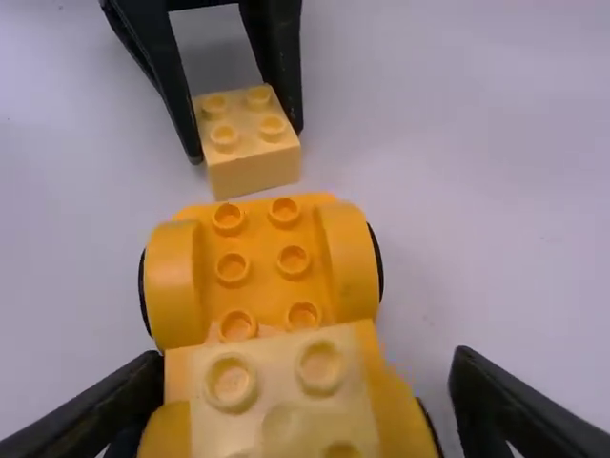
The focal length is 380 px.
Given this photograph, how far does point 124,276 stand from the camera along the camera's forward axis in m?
0.122

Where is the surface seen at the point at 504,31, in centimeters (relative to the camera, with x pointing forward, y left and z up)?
(21.2, -11.4, 11.5)

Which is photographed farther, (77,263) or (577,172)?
(577,172)

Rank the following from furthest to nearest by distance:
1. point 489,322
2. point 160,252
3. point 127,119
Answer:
point 127,119 > point 489,322 > point 160,252

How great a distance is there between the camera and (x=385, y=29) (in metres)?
0.208

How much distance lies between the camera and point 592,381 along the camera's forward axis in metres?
0.109

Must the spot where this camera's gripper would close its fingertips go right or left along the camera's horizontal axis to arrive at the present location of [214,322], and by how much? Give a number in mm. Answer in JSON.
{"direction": "left", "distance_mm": 23}

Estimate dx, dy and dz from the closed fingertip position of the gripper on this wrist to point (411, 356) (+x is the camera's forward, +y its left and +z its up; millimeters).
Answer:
(16, -31, -2)

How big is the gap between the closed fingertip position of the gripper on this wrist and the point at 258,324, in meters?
0.018

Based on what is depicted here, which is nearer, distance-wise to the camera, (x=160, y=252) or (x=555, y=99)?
(x=160, y=252)

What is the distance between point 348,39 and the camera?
20.1 cm

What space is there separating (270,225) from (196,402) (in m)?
0.052

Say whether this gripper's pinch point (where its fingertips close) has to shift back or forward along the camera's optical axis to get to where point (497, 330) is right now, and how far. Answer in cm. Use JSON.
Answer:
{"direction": "forward", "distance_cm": 2.1}

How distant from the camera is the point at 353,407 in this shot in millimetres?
71

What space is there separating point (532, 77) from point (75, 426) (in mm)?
229

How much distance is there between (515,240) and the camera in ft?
0.442

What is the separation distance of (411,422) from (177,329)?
0.055 metres

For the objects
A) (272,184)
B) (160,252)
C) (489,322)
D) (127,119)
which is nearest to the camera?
(160,252)

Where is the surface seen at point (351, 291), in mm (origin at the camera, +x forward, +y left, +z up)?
(93, -11, -14)

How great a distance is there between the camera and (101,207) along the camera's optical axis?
13.6cm

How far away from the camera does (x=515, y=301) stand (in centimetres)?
12.2

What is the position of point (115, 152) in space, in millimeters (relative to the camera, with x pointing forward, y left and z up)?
(151, 78, 33)

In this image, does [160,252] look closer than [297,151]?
Yes

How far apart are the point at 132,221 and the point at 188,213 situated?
3.6 cm

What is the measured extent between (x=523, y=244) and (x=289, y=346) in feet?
0.333

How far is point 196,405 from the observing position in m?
0.072

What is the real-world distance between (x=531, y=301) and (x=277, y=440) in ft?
0.321
